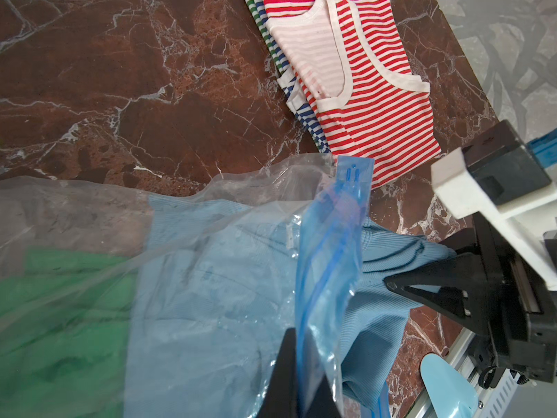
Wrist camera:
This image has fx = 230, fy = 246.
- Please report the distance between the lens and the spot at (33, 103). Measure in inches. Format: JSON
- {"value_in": 9.5}
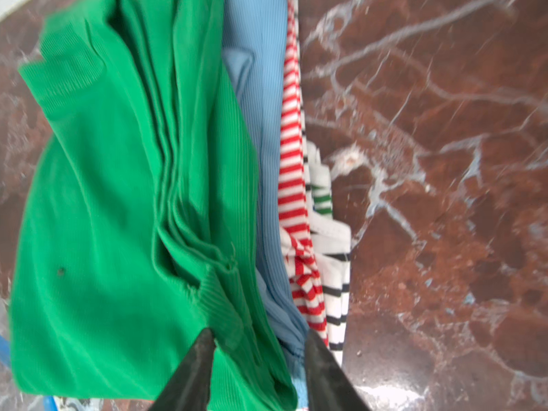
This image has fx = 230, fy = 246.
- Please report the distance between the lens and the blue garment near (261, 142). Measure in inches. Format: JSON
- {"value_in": 5.9}
